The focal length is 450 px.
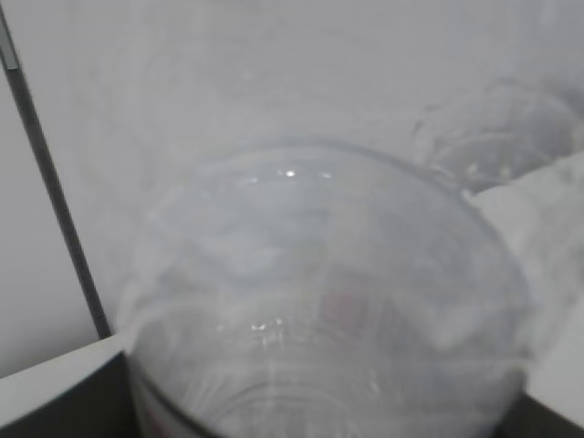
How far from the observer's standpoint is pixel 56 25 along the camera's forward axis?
0.691 ft

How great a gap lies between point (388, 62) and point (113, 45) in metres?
0.19

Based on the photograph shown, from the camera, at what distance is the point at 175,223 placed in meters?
0.29

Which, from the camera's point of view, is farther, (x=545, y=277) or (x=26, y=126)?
(x=545, y=277)

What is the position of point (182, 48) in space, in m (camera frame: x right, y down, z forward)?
(-0.061, -0.086, 0.251)

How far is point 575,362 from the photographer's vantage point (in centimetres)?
25.4

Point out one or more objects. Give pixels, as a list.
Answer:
- bottle [319,311]

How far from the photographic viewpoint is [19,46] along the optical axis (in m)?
0.21

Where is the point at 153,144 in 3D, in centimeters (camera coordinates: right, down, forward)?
(-8.2, -3.5, 26.6)

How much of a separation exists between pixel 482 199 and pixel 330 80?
19.6 centimetres

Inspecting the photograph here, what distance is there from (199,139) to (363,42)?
134mm

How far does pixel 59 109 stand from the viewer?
0.750 feet

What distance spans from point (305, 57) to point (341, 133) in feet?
0.23

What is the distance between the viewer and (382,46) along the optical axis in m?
0.33

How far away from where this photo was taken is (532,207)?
15.77 inches

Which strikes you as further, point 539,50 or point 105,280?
point 539,50

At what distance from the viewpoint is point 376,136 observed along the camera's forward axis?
14.31 inches
